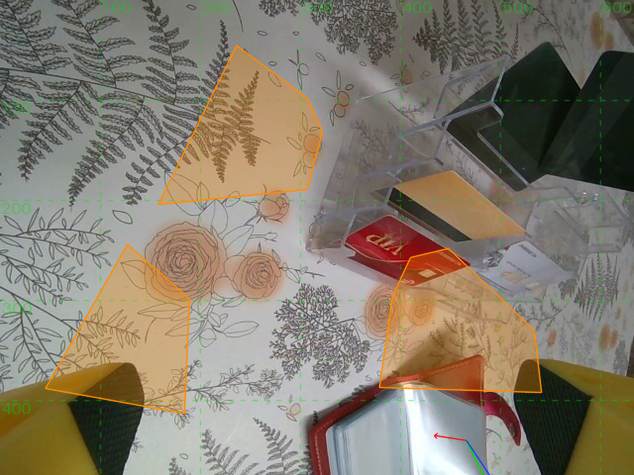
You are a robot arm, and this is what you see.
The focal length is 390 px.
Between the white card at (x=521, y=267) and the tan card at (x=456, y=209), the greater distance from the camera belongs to the white card.
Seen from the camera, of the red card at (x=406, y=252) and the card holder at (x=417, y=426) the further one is the card holder.
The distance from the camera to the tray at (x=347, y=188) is 232 mm.
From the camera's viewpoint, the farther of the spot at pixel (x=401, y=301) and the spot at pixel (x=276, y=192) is the spot at pixel (x=401, y=301).
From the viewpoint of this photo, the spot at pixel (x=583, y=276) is 489 mm away.
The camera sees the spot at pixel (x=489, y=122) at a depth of 176 mm.
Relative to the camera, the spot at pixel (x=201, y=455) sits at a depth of 204 mm.
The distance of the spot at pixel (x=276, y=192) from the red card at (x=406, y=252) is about 86 mm.
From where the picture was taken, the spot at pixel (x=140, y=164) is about 174 mm away.
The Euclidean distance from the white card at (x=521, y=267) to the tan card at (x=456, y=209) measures 95 mm.
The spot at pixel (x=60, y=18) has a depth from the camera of 152 mm.
